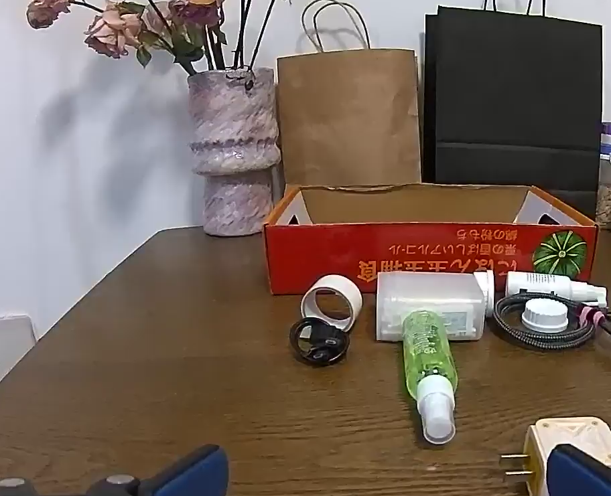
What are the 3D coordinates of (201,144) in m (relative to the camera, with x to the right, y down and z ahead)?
(-0.149, -0.148, 0.689)

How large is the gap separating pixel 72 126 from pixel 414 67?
587 mm

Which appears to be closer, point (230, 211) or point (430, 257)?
point (430, 257)

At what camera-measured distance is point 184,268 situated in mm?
608

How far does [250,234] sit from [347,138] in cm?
19.9

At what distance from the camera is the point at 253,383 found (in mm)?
343

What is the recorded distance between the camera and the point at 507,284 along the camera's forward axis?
17.15 inches

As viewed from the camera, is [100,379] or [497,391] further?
[100,379]

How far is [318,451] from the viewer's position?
0.265m

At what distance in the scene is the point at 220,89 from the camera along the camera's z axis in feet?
2.160

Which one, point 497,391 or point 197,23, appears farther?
point 197,23

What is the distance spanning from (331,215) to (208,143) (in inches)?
7.93

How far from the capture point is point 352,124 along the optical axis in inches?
28.37

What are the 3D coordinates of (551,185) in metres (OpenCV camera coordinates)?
(0.354, -0.101, 0.669)

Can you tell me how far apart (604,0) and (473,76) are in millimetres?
339

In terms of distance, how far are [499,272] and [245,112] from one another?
0.405 metres

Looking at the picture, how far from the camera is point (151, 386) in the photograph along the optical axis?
13.68 inches

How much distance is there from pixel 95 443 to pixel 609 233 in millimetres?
728

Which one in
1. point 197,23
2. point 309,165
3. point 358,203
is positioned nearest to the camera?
point 197,23

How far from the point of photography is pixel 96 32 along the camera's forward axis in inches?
21.51

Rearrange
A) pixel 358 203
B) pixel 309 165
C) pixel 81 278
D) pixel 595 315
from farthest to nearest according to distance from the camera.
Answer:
pixel 81 278 > pixel 309 165 > pixel 358 203 > pixel 595 315

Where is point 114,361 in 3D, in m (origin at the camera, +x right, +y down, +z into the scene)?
(-0.163, 0.089, 0.391)

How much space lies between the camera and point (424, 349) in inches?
12.08
